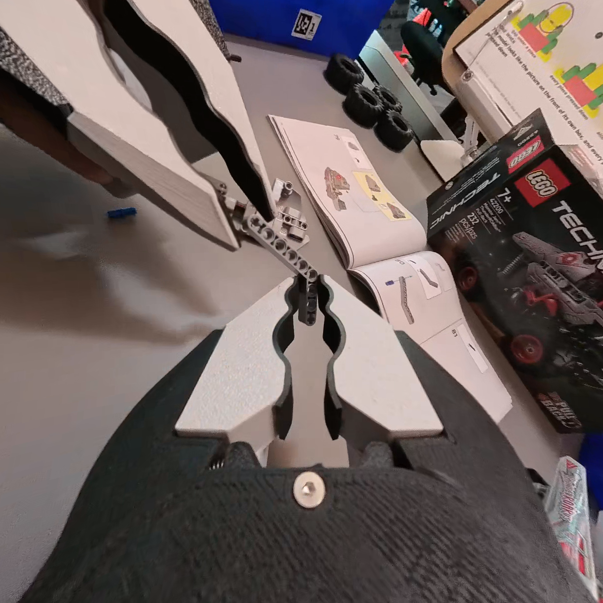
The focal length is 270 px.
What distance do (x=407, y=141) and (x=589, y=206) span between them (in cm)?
24.7

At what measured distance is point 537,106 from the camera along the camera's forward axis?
0.31 metres

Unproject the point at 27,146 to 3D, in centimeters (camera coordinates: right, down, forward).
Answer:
(-17.4, -9.8, 17.6)

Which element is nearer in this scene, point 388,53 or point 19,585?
point 19,585

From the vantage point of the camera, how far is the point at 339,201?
281mm

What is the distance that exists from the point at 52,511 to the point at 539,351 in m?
0.40

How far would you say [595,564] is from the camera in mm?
137

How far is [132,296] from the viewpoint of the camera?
166mm

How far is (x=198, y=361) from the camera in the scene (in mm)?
82

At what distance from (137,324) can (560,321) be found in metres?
0.36

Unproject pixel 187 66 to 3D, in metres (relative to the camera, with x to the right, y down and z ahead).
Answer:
(-0.044, -0.091, 0.105)

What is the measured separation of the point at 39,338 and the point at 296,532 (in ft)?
0.54

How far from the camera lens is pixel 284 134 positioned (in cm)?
29.2

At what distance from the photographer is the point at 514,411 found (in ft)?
0.90

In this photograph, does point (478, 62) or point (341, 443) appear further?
point (478, 62)

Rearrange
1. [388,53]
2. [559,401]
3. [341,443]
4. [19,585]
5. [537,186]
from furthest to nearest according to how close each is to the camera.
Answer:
1. [388,53]
2. [559,401]
3. [537,186]
4. [341,443]
5. [19,585]

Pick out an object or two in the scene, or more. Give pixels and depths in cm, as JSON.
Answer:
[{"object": "wheels", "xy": [373, 99], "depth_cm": 38.8}]

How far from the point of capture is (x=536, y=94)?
0.31m
